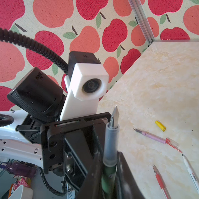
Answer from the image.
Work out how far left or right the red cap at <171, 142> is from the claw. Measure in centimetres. Right: 20 cm.
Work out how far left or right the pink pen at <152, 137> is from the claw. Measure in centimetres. Right: 15 cm.
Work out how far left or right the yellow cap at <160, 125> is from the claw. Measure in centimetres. Right: 18 cm.
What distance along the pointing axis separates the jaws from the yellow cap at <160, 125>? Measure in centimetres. 23 cm.
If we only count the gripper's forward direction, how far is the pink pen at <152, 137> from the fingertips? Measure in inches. 8 in.
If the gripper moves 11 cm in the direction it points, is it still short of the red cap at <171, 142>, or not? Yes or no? Yes.
